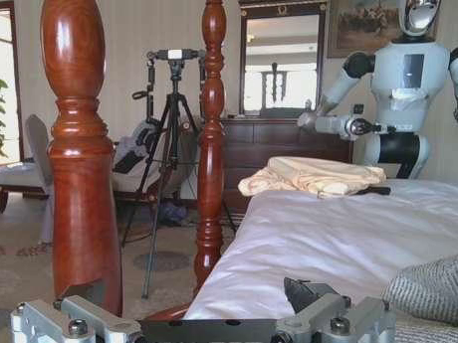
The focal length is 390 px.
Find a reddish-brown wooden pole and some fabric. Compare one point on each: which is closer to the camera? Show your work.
Reddish-brown wooden pole: pixel (72, 34), depth ≈ 46.4 cm
Fabric: pixel (325, 178), depth ≈ 134.0 cm
Comparison: 46.4 < 134.0
Closer to the camera: reddish-brown wooden pole
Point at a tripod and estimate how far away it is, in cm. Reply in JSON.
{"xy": [169, 121], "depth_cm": 221.5}
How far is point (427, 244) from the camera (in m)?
0.752
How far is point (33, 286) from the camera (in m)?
2.048
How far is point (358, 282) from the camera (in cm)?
61.1
